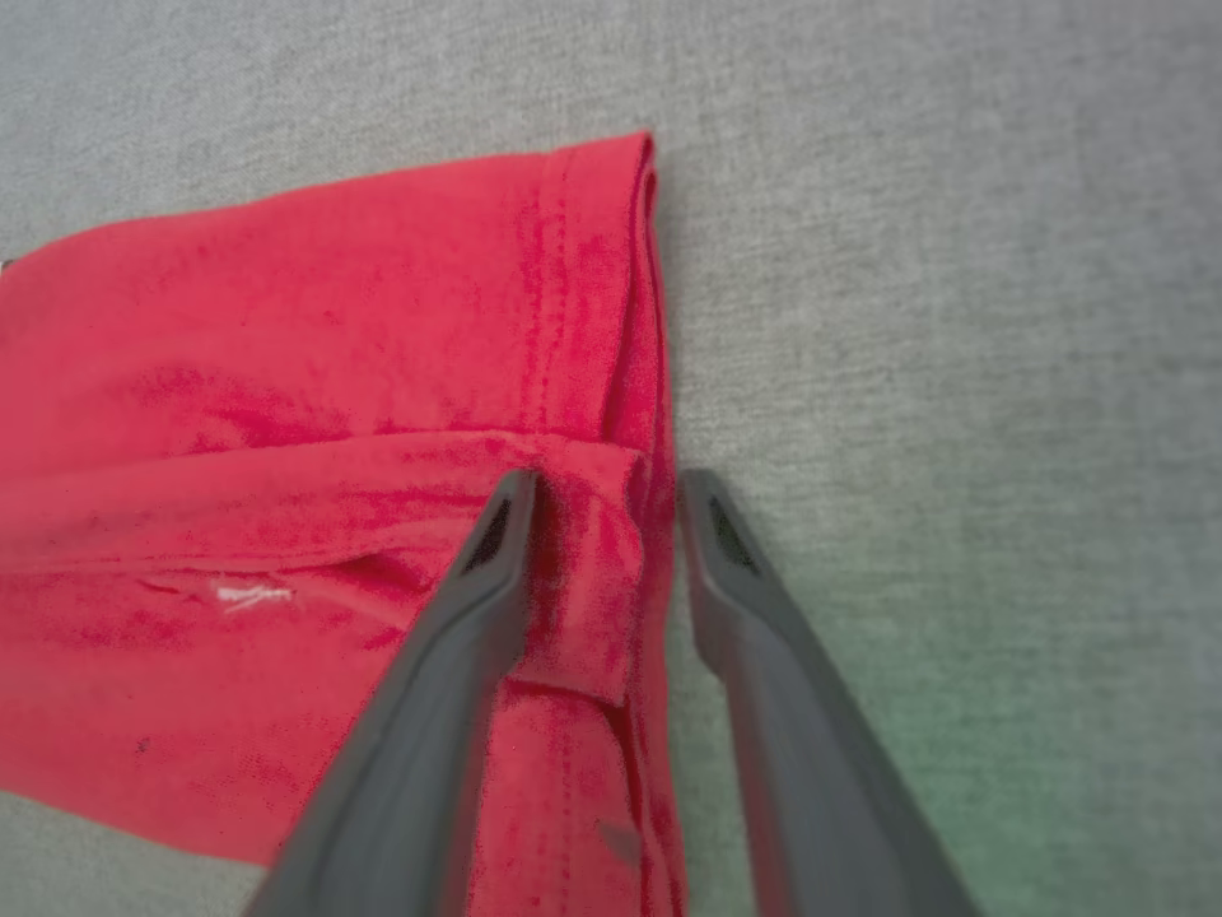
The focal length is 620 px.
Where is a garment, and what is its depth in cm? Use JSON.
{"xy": [164, 431], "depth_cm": 14.3}
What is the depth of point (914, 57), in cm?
10.0
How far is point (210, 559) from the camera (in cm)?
13.1
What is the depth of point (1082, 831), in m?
0.083
